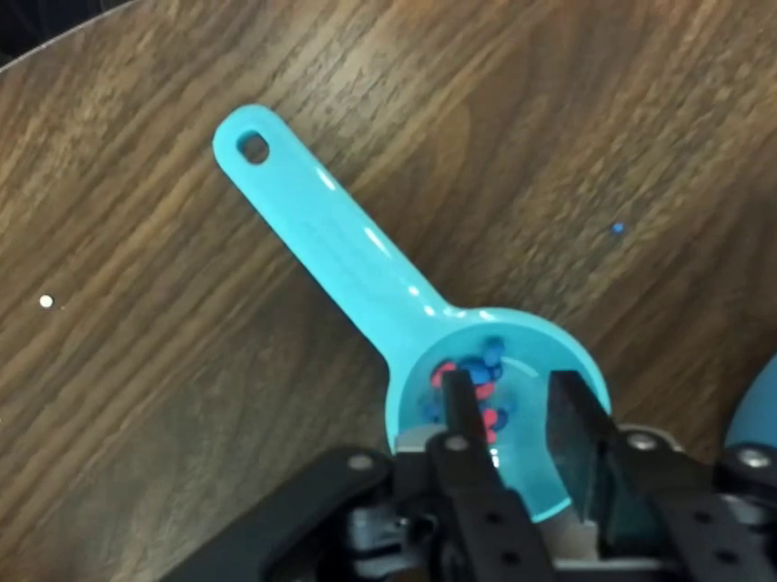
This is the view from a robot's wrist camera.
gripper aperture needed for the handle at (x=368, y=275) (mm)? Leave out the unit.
24

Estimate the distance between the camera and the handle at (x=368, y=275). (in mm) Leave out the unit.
197

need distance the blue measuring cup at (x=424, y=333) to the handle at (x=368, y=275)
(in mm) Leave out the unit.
24

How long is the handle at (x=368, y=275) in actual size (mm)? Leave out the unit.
88

